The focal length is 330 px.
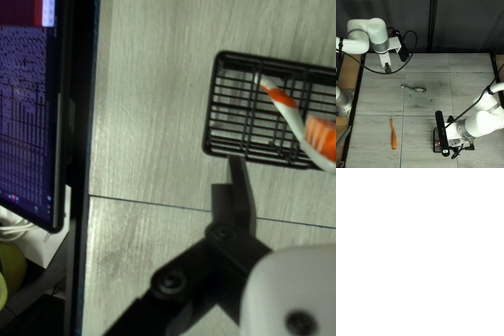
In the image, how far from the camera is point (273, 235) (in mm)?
308

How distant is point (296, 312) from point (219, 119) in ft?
0.771

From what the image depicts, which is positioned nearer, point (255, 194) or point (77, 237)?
point (255, 194)

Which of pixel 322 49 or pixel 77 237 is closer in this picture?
pixel 322 49

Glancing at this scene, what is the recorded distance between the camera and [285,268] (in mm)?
76

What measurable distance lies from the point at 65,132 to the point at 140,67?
0.084 metres

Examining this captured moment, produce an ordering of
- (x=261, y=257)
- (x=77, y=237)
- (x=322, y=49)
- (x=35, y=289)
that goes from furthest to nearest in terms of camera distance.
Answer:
(x=35, y=289) → (x=77, y=237) → (x=322, y=49) → (x=261, y=257)

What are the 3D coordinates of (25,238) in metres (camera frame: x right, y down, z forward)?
(-0.196, 0.098, 0.495)

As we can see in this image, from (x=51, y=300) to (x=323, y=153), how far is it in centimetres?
49.9

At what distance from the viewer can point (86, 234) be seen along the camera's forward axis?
335mm

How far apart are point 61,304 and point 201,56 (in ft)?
1.392

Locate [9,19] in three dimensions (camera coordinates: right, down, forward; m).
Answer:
(-0.139, -0.133, 0.318)

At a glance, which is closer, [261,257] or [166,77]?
[261,257]

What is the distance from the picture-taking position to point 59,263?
50.2cm

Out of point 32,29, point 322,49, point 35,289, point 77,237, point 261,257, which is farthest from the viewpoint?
point 35,289

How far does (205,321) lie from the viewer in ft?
1.102

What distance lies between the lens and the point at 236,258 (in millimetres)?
97

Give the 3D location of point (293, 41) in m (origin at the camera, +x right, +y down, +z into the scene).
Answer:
(0.104, -0.106, 0.270)

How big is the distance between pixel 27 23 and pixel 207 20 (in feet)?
0.505

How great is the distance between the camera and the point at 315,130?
0.143 meters

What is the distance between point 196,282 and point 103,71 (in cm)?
23.8

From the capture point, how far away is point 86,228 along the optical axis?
0.333 metres

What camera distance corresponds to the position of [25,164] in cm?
32.9
